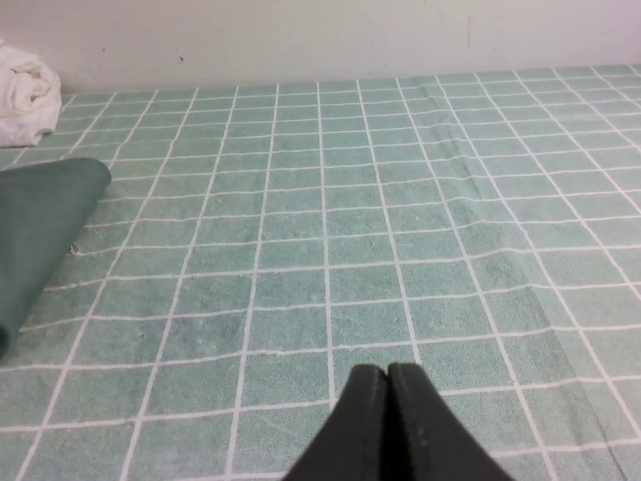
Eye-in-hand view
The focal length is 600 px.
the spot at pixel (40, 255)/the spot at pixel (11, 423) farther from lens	spot at pixel (40, 255)
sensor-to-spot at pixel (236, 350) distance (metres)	0.351
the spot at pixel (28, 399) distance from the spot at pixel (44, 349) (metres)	0.039
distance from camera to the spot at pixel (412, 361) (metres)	0.334
